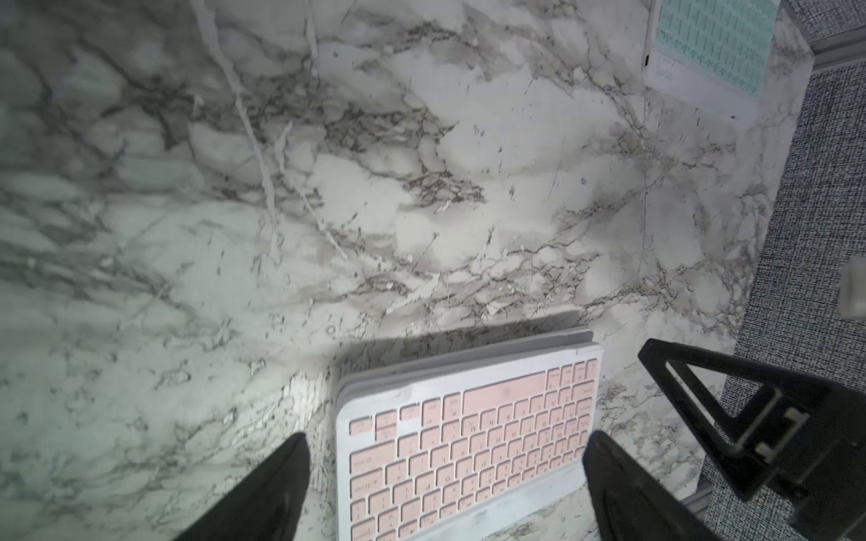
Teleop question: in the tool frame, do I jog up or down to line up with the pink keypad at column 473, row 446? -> Down
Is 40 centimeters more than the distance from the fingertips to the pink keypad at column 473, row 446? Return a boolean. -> True
